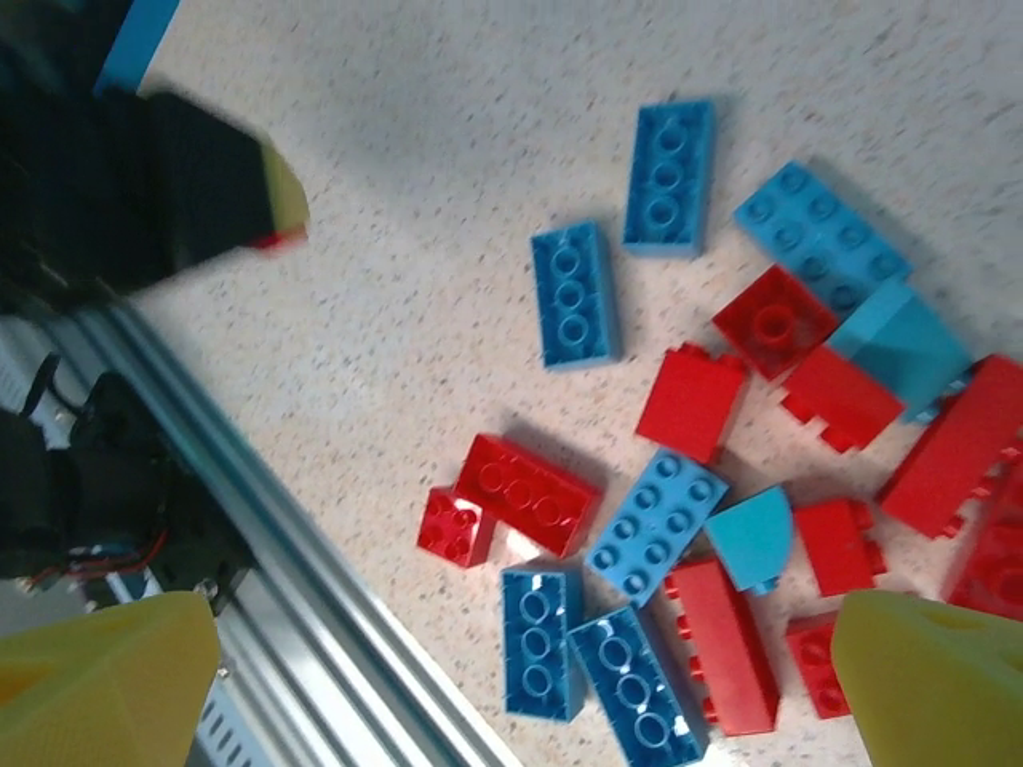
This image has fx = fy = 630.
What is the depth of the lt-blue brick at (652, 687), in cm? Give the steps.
Real size ≈ 3.5 cm
Endpoints: (605, 710), (679, 674)
Apparent size = √((679 - 605)² + (710 - 674)²) = 82 px
Depth = focal length × real size / apparent size = 630 × 3.5 / 82 = 26.9 cm
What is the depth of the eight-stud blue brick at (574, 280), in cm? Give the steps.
Real size ≈ 6.5 cm
Endpoints: (569, 228), (584, 366)
Apparent size = √((584 - 569)² + (366 - 228)²) = 139 px
Depth = focal length × real size / apparent size = 630 × 6.5 / 139 = 29.5 cm
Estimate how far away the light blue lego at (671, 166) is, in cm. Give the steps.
Real size ≈ 6.6 cm
Endpoints: (662, 254), (679, 103)
Apparent size = √((679 - 662)² + (254 - 103)²) = 152 px
Depth = focal length × real size / apparent size = 630 × 6.6 / 152 = 27.4 cm
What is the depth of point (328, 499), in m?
0.36
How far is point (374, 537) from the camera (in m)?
0.35
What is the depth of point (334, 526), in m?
0.36
